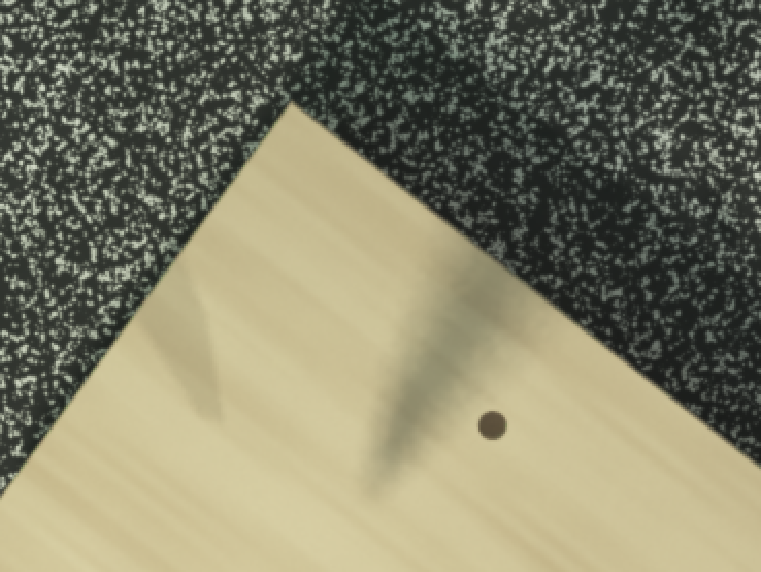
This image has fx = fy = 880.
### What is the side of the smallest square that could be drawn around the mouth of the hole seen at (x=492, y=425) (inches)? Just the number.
0.2

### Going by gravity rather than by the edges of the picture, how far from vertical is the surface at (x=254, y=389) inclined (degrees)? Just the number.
90

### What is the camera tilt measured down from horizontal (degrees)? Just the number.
82

